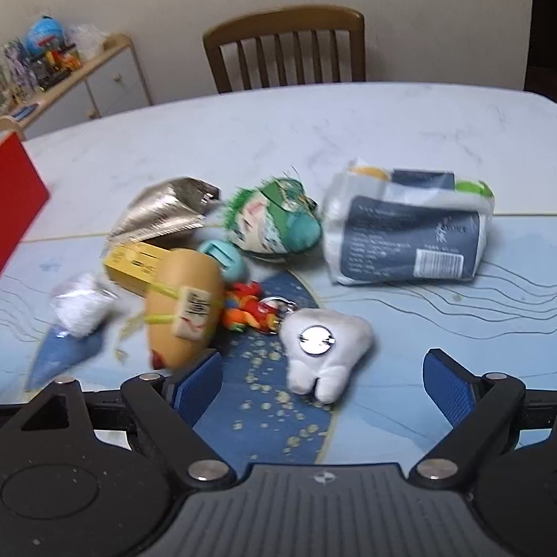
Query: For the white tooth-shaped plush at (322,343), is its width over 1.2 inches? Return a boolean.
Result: True
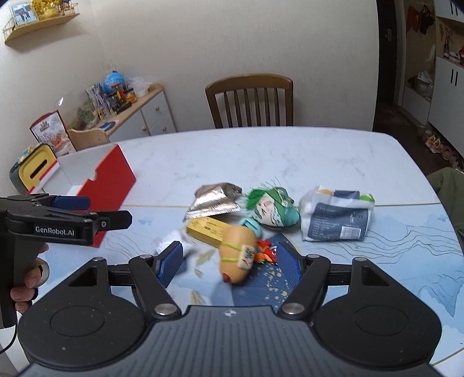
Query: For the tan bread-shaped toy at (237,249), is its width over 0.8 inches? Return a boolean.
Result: True
